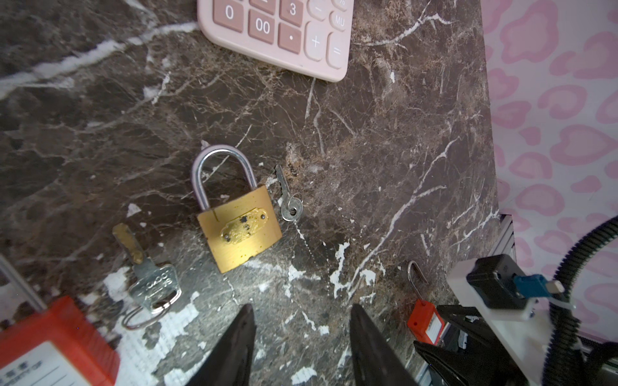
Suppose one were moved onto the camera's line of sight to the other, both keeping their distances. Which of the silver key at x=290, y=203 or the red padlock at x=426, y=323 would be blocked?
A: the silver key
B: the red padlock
B

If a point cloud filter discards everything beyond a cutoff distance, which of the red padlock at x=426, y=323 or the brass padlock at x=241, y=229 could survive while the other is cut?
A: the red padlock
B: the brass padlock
B

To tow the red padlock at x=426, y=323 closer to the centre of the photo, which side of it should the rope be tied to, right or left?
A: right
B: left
B

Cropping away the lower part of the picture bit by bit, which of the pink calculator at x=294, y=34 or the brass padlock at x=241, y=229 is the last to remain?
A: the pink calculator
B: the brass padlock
A

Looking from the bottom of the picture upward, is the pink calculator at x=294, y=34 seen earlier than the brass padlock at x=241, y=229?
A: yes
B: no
B

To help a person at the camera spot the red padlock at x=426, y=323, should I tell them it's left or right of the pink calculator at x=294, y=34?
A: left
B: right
B

